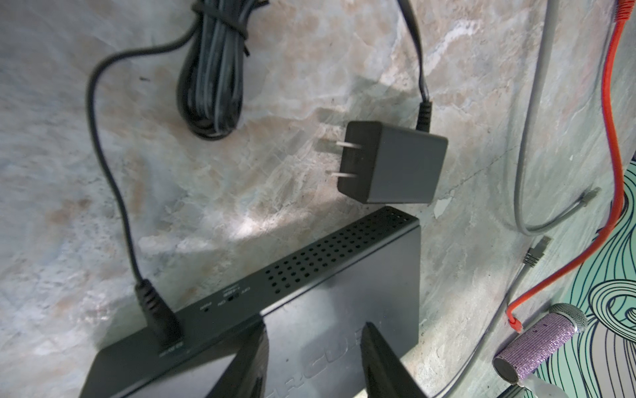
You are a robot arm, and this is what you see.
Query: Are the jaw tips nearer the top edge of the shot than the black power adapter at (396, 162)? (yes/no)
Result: No.
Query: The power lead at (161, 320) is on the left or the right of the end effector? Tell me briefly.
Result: My answer: left.
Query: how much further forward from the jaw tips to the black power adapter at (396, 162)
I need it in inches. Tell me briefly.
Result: Approx. 1.5 inches.
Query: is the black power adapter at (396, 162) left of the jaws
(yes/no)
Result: no
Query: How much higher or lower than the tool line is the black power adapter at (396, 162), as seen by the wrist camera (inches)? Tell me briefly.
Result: 2.3 inches up.
